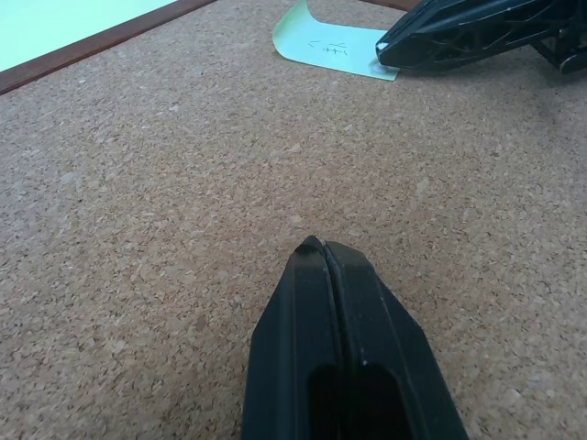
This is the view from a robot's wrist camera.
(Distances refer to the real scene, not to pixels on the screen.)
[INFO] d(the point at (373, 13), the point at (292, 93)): 10.6 centimeters.
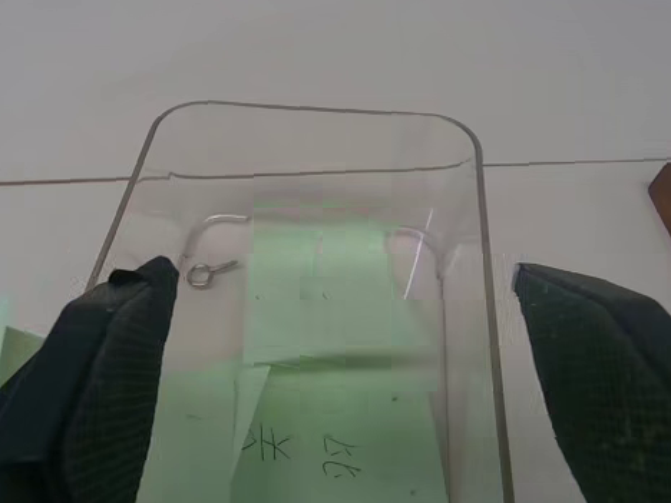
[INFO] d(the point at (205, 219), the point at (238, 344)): 5.9 centimeters.
